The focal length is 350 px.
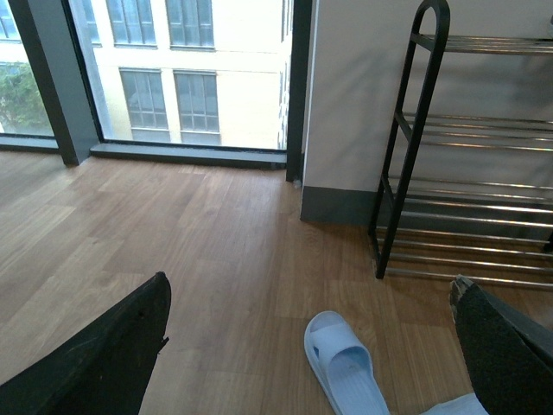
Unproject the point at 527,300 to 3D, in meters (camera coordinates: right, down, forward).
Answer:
(0.053, 0.018, 0.072)

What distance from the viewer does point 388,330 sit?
64 millimetres

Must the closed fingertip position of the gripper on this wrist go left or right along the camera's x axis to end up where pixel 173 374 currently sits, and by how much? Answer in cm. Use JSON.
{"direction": "left", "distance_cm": 2.6}

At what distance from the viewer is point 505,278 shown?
78mm

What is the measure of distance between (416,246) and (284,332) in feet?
0.140

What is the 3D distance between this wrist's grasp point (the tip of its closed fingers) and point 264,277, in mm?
29

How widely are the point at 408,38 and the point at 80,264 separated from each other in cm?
8.5

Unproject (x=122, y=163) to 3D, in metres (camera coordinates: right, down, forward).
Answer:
(-0.055, -0.018, 0.123)

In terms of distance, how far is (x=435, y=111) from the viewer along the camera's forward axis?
0.076m

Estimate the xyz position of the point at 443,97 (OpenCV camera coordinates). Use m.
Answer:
(0.036, -0.025, 0.074)

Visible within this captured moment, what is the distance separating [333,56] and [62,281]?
0.243 ft

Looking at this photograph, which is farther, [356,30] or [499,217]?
[499,217]

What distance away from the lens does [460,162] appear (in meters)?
0.083

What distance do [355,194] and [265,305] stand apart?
0.038 metres

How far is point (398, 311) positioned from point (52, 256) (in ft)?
0.255

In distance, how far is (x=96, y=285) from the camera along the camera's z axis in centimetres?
7.2

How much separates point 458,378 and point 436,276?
0.025 metres

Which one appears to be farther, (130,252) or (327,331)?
(130,252)

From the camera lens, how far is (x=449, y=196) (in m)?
0.088

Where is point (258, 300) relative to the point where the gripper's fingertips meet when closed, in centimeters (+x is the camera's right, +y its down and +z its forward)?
(-1.3, -0.4, -3.1)

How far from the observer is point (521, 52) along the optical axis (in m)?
0.060

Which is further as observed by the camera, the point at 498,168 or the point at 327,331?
the point at 498,168

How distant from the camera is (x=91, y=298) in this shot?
2.72 inches

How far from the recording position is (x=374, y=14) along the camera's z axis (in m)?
0.066
